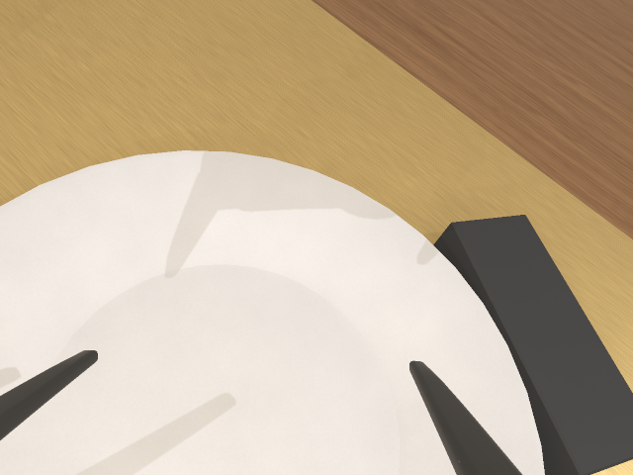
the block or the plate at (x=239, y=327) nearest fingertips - the plate
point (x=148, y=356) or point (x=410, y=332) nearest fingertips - point (x=148, y=356)
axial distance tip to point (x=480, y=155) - 16.2cm
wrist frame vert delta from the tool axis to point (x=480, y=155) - 6.8cm up
